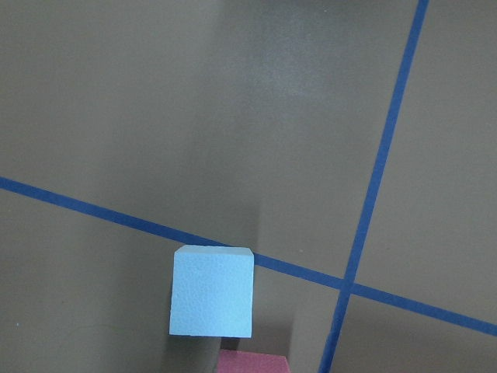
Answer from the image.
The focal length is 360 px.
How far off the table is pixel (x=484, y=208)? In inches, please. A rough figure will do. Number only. 0
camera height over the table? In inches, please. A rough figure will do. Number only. 13
